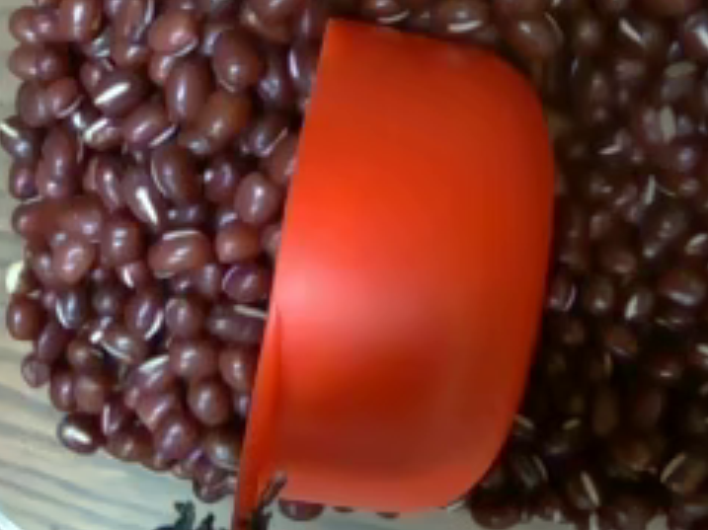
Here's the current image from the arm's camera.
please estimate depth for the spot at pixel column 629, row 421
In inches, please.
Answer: 5.8 inches
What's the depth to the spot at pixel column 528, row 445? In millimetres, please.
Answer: 152 millimetres
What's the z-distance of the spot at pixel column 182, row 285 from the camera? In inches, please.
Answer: 5.9 inches
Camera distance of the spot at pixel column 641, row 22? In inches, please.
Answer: 5.4 inches
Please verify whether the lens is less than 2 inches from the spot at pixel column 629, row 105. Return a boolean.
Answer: false
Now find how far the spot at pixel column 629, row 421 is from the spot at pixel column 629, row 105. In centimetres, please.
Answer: 4.7 centimetres
